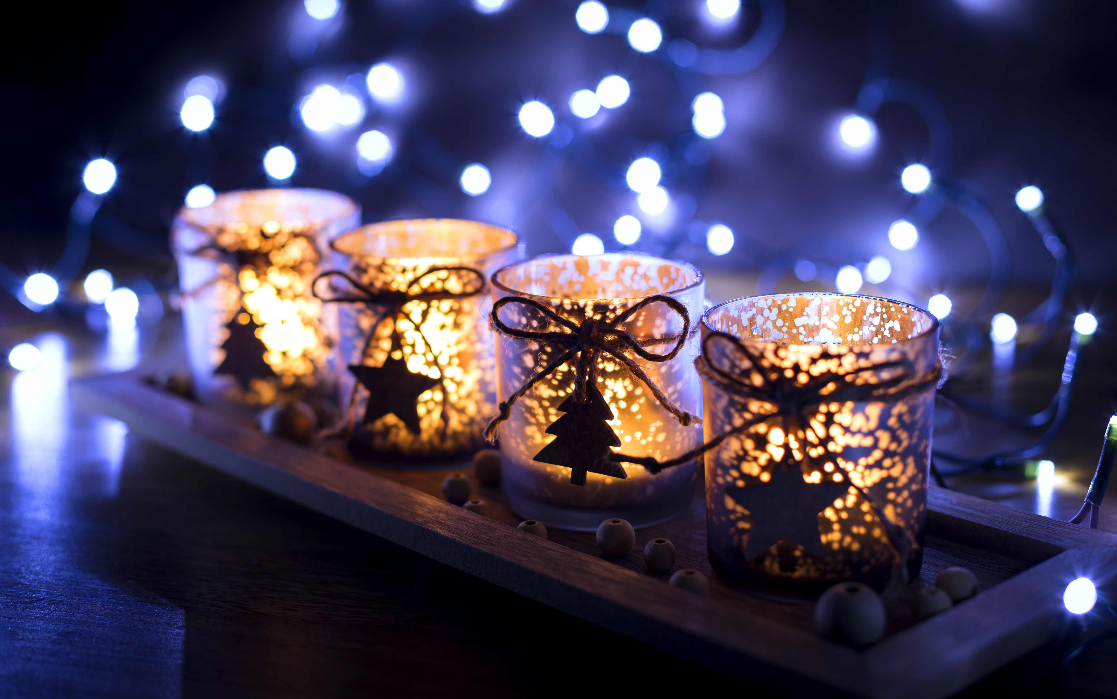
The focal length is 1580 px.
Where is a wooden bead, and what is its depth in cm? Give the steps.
Location: (850, 614)
Edges: (814, 606), (885, 621)
Span in the image = √((885 − 814)² + (621 − 606)²) = 73 px
True span ≈ 2.0 cm
Distance = focal length × true span ÷ span in the image = 1580 × 2.0 ÷ 73 = 43.3 cm
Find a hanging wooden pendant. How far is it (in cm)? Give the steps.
Location: (583, 439)
Edges: (581, 484), (590, 384)
Span in the image = √((590 − 581)² + (484 − 384)²) = 100 px
True span ≈ 3.4 cm
Distance = focal length × true span ÷ span in the image = 1580 × 3.4 ÷ 100 = 53.7 cm
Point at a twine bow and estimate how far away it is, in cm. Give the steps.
Location: (592, 349)
Edges: (501, 331), (682, 347)
Span in the image = √((682 − 501)² + (347 − 331)²) = 182 px
True span ≈ 5.9 cm
Distance = focal length × true span ÷ span in the image = 1580 × 5.9 ÷ 182 = 51.2 cm
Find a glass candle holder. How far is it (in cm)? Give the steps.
Location: (817, 439)
Edges: (810, 593), (823, 293)
Span in the image = √((823 − 810)² + (593 − 293)²) = 300 px
True span ≈ 9.0 cm
Distance = focal length × true span ÷ span in the image = 1580 × 9.0 ÷ 300 = 47.4 cm
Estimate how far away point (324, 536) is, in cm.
56.2
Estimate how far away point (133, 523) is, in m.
0.58
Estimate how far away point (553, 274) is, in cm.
57.7
